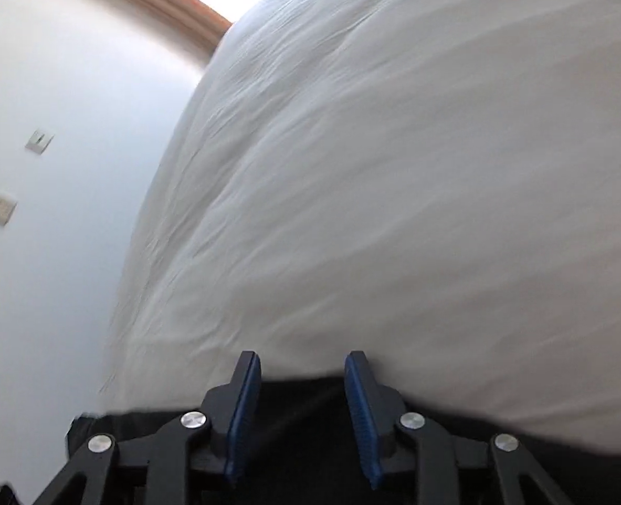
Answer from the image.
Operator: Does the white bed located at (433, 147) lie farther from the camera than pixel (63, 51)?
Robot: No.
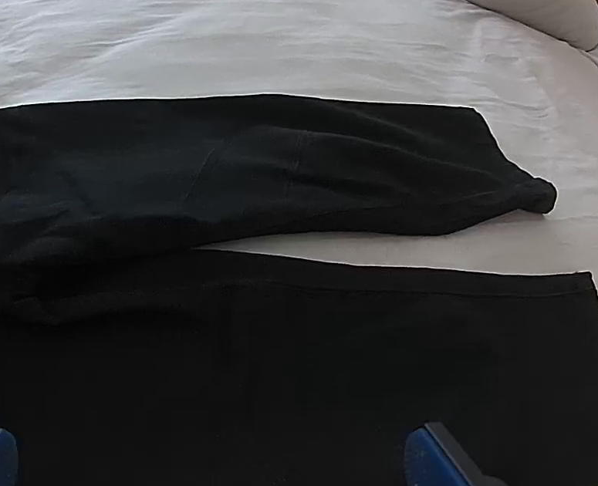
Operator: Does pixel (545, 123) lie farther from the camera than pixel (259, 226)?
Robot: Yes.
